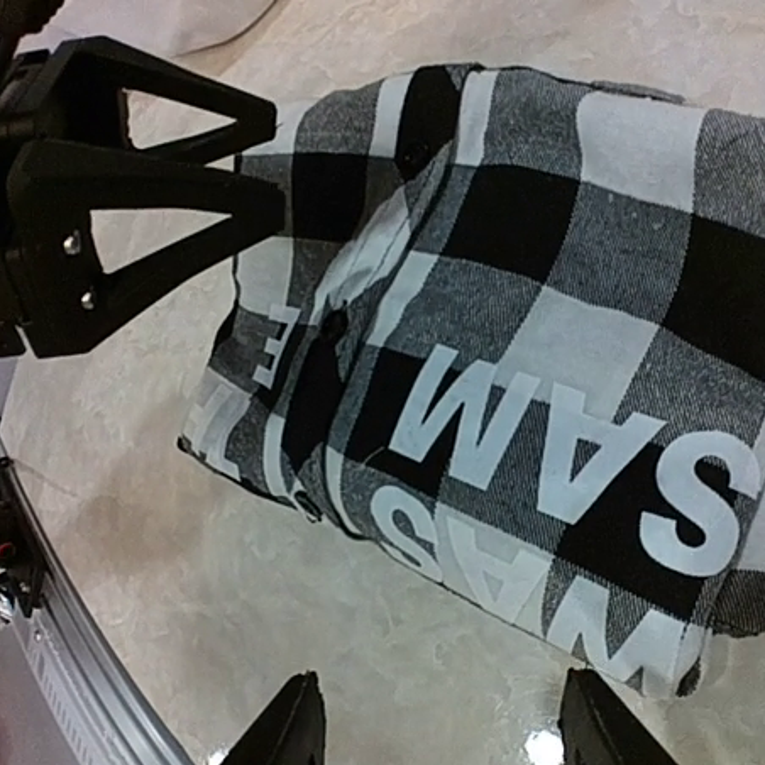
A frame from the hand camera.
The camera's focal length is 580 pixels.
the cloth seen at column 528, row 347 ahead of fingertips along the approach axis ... 9.6 cm.
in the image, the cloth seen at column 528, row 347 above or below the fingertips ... Above.
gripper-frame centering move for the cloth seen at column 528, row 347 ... Right by 2.6 cm / up by 3.2 cm.
